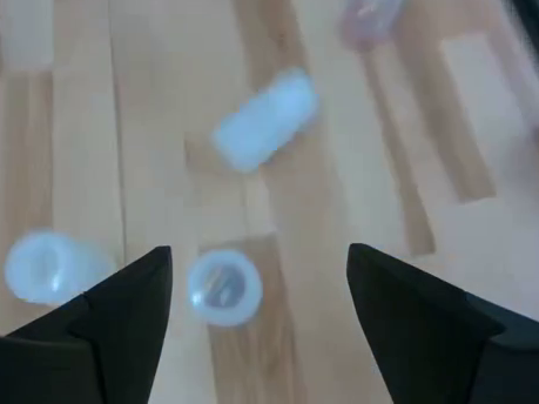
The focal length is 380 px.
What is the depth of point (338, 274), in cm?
21.2
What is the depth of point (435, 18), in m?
0.26
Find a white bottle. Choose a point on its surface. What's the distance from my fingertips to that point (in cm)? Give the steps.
Where the fingertips would meet: pixel (259, 263), depth ≈ 11.0 cm
White bottle: pixel (54, 267), depth ≈ 16.5 cm
Forward = object depth − fingertip depth = 16.5 − 11.0 = 5.5 cm
Right of the fingertips ≈ -8.4 cm
Down from the fingertips ≈ 1.2 cm
Total distance = √(forward² + right² + down²) = √(5.5² + (-8.4)² + 1.2²) = 10.1 cm
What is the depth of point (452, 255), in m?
0.21
